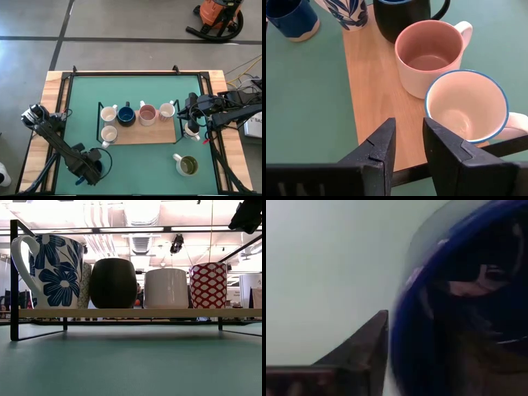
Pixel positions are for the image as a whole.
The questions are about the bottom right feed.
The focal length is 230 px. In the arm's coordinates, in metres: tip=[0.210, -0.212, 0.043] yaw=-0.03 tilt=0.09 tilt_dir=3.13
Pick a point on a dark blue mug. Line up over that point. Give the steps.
Dark blue mug: at (500, 293)
Spot straight below the gripper: (412, 319)
Gap right in the image ≈ 0.059 m
Gap up in the image ≈ -0.003 m
Image right, in the arm's axes = (cos(yaw), sin(yaw)) = (cos(-0.03), sin(-0.03)) = (1.000, -0.030)
Image up, in the arm's axes = (-sin(yaw), cos(yaw)) = (0.030, 1.000)
Move = gap right × image right + gap up × image up = 0.059 × (1.000, -0.030) + (-0.003) × (0.030, 1.000) = (0.059, -0.005) m
Target = tip + move = (0.210, -0.212) + (0.059, -0.005) = (0.269, -0.217) m
Distance to move = √(0.059² + (-0.005)²) = 0.059 m
Lined up already (within 0.02 m)? 0.059 ≥ 0.02, so no
